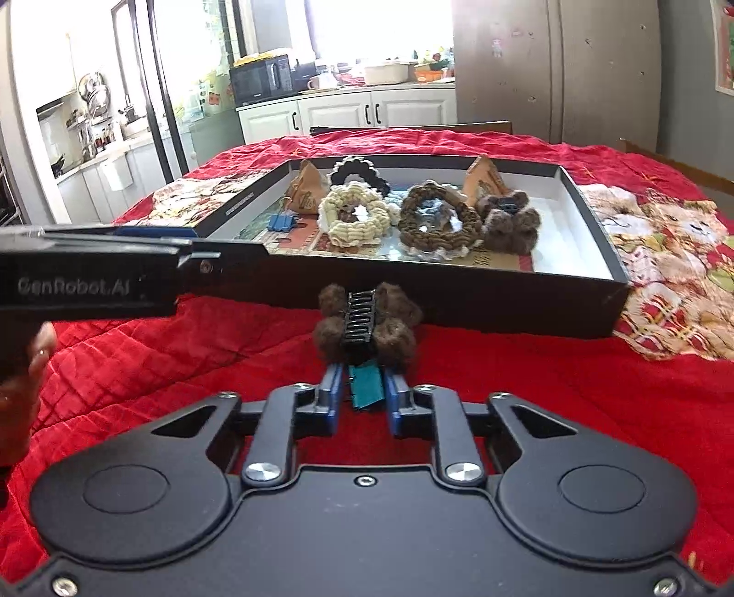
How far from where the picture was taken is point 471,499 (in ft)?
0.16

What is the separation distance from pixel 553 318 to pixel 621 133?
1.42 metres

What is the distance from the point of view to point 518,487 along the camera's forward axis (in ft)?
0.16

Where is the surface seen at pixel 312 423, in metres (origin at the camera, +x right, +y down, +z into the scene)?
(-0.015, 0.038, 0.090)

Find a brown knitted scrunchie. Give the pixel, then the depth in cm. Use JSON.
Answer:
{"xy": [436, 221], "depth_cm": 27.3}

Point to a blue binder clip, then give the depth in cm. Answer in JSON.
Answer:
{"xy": [281, 223], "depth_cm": 30.9}

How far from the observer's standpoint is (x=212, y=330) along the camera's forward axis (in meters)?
0.22

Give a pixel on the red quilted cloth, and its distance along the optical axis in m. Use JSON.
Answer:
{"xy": [527, 364], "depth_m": 0.164}

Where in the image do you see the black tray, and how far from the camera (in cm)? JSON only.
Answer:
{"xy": [505, 303], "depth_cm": 17.3}

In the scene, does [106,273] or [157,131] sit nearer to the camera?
[106,273]

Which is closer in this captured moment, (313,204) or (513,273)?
(513,273)

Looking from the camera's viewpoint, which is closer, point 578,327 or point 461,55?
point 578,327

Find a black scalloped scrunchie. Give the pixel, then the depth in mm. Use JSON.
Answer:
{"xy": [362, 171], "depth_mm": 334}

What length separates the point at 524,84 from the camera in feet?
3.47

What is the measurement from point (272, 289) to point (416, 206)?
0.411 ft

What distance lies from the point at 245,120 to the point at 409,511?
2322 mm

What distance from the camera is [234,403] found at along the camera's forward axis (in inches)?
3.25

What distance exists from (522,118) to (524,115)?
16mm

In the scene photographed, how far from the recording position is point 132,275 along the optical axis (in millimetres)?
84

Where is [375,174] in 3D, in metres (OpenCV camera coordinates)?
(0.012, -0.117, 0.337)

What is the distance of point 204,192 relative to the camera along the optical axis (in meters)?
0.48

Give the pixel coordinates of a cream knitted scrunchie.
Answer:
[353, 216]

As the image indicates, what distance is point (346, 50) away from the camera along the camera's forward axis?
1.88 meters
